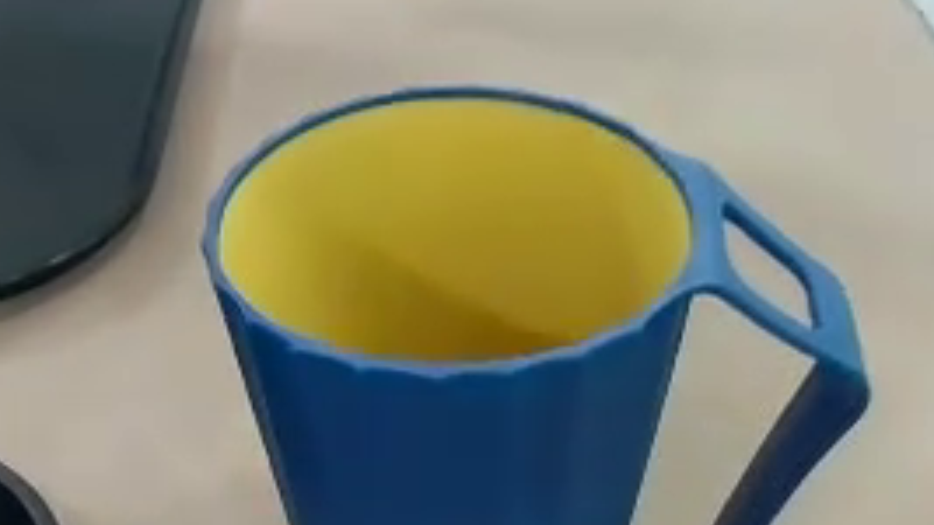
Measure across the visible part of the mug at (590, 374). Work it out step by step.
Physical size ≈ 10.0 cm
Opposite edges: (273, 477), (842, 293)
Apparent size = √((842 - 273)² + (477 - 293)²) = 598 px
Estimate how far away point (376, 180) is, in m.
0.228
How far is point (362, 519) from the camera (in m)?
0.197
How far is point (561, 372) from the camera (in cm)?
17.2
